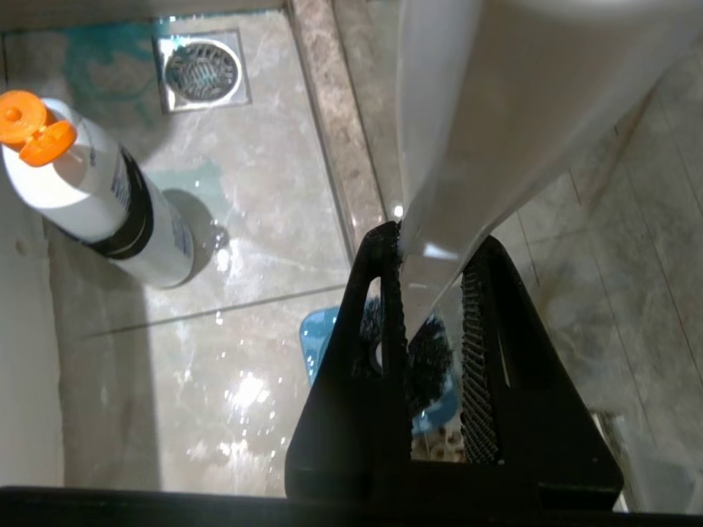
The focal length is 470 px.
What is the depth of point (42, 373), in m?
0.433
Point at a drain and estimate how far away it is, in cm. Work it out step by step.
Location: (201, 72)
Endpoints: (164, 72), (239, 72)
Apparent span = 239 - 164 = 75 px
Real span ~ 8.7 cm
Distance = focal length * real span / apparent span = 470 * 8.7 / 75 = 54.5 cm
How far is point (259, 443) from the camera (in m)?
0.476
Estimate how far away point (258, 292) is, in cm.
51.0
